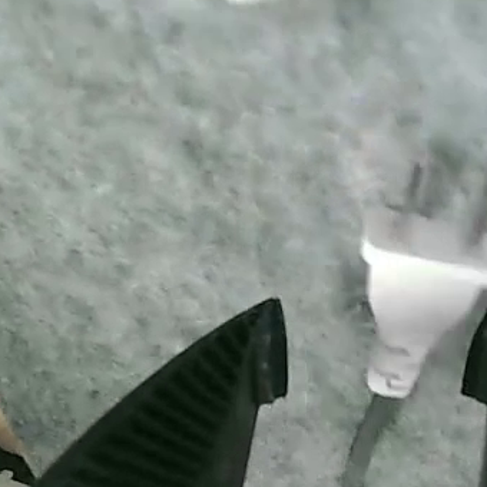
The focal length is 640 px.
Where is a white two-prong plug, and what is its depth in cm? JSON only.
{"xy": [431, 268], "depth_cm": 11.2}
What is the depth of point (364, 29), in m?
0.10
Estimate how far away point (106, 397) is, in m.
0.17
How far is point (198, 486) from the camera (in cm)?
8.6
